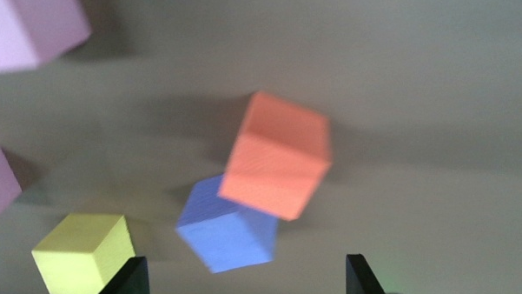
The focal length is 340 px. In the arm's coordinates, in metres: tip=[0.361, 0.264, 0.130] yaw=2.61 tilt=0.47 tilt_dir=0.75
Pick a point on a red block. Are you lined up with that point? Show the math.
Red block: at (279, 162)
Going straight down, the gripper lands at: (268, 167)
Gap right in the picture ≈ 0.008 m
Gap up in the picture ≈ 0.005 m
Picture right, in the arm's axes = (cos(yaw), sin(yaw)) = (cos(2.61), sin(2.61)) = (-0.862, 0.507)
Picture up, in the arm's axes = (-sin(yaw), cos(yaw)) = (-0.507, -0.862)
Move = gap right · picture right + gap up · picture up = 0.008 · (-0.862, 0.507) + 0.005 · (-0.507, -0.862) = (-0.009, 0.000) m
Goal = tip + move = (0.361, 0.264) + (-0.009, 0.000) = (0.352, 0.264) m
Distance to move = √((-0.009)² + 0.000²) = 0.009 m
Lined up (within 0.02 m)? 0.009 < 0.02, so yes
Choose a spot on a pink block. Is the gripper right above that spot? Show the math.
Pink block: at (39, 22)
Going straight down, the gripper lands at: (268, 167)
Gap right in the picture ≈ -0.144 m
Gap up in the picture ≈ 0.088 m
Picture right, in the arm's axes = (cos(yaw), sin(yaw)) = (cos(2.61), sin(2.61)) = (-0.862, 0.507)
Picture up, in the arm's axes = (-sin(yaw), cos(yaw)) = (-0.507, -0.862)
Move = gap right · picture right + gap up · picture up = -0.144 · (-0.862, 0.507) + 0.088 · (-0.507, -0.862) = (0.080, -0.149) m
Goal = tip + move = (0.361, 0.264) + (0.080, -0.149) = (0.441, 0.115) m
Distance to move = √(0.080² + (-0.149)²) = 0.169 m
Lined up (within 0.02 m)? 0.169 ≥ 0.02, so no
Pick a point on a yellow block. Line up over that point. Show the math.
Yellow block: at (88, 248)
Going straight down, the gripper lands at: (268, 167)
Gap right in the picture ≈ -0.173 m
Gap up in the picture ≈ -0.117 m
Picture right, in the arm's axes = (cos(yaw), sin(yaw)) = (cos(2.61), sin(2.61)) = (-0.862, 0.507)
Picture up, in the arm's axes = (-sin(yaw), cos(yaw)) = (-0.507, -0.862)
Move = gap right · picture right + gap up · picture up = -0.173 · (-0.862, 0.507) + (-0.117) · (-0.507, -0.862) = (0.208, 0.013) m
Goal = tip + move = (0.361, 0.264) + (0.208, 0.013) = (0.569, 0.277) m
Distance to move = √(0.208² + 0.013²) = 0.208 m
Lined up already (within 0.02 m)? 0.208 ≥ 0.02, so no
